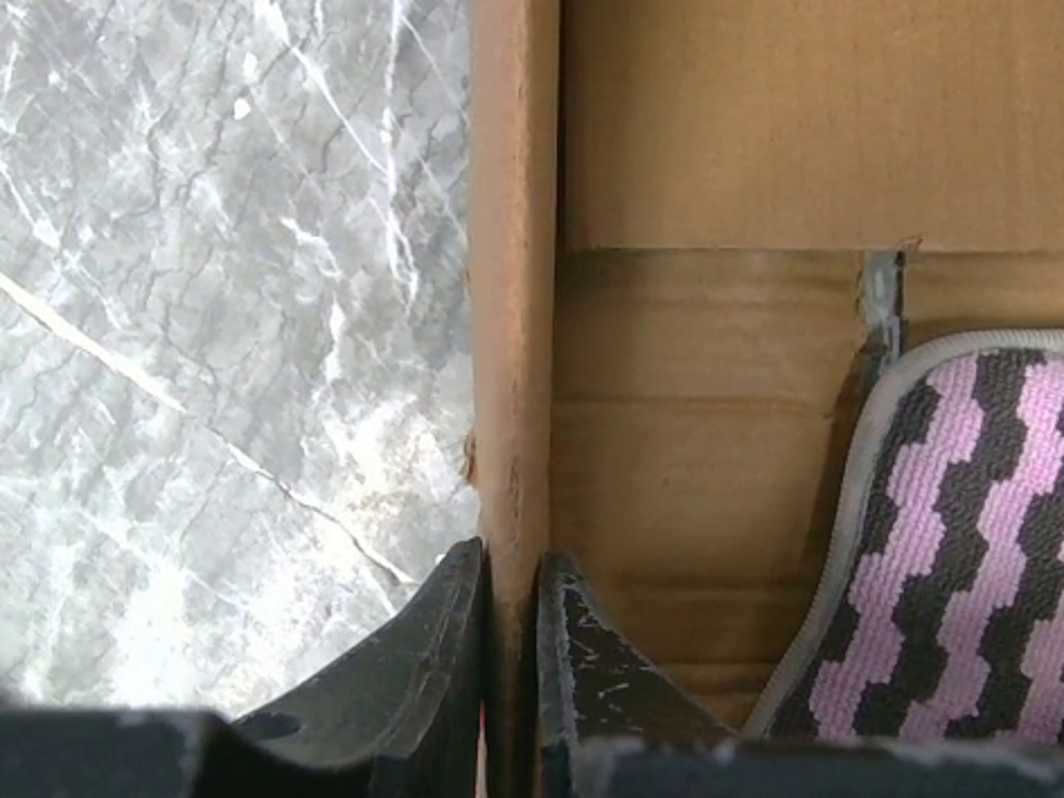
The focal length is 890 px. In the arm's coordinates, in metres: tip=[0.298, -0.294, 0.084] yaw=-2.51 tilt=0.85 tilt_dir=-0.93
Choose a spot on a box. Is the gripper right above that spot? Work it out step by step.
Box: pixel (729, 109)
Spot straight below the gripper: (534, 527)
Offset right in the image ≈ 0.043 m
Offset up in the image ≈ 0.094 m
Image right, in the arm's axes = (cos(yaw), sin(yaw)) = (cos(-2.51), sin(-2.51)) = (-0.807, -0.590)
Image up, in the arm's axes = (-sin(yaw), cos(yaw)) = (0.590, -0.807)
Move = offset right · image right + offset up · image up = 0.043 · (-0.807, -0.590) + 0.094 · (0.590, -0.807) = (0.021, -0.101) m
Goal = tip + move = (0.298, -0.294) + (0.021, -0.101) = (0.319, -0.395) m
Distance to move = √(0.021² + (-0.101)²) = 0.103 m
Lined up (within 0.02 m)? 0.103 ≥ 0.02, so no
